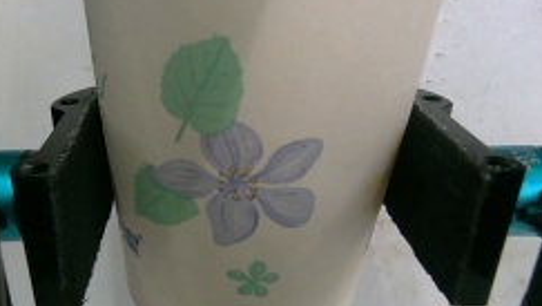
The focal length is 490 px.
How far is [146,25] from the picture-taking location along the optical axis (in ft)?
0.210

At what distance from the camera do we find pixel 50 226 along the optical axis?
0.068 metres

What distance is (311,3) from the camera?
6.2cm

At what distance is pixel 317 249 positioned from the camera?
83mm

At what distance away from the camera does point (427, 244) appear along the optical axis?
8.9 cm

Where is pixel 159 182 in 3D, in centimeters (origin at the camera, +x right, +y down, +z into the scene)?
(-1.8, 0.5, 7.5)

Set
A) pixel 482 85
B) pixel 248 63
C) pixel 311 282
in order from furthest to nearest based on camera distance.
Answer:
pixel 482 85 → pixel 311 282 → pixel 248 63

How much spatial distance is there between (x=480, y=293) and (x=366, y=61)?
44 mm

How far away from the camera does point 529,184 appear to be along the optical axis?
0.077 m

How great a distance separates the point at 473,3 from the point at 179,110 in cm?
21.5

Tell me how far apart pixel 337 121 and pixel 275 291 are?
32mm

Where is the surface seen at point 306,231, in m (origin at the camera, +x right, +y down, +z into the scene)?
(0.005, 0.013, 0.080)

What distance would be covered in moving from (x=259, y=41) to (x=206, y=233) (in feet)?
0.106

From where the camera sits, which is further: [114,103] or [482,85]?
[482,85]

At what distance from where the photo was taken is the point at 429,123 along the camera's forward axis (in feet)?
0.286

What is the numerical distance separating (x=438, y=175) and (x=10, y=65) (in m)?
0.157

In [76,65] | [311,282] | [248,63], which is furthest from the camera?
[76,65]

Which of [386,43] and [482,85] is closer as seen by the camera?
[386,43]

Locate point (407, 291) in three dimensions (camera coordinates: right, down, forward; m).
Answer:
(0.047, 0.049, 0.179)

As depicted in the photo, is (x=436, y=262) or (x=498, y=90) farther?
(x=498, y=90)

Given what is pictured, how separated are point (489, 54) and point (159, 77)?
203mm

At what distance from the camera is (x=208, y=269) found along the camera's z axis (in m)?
0.081

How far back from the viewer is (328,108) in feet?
0.230
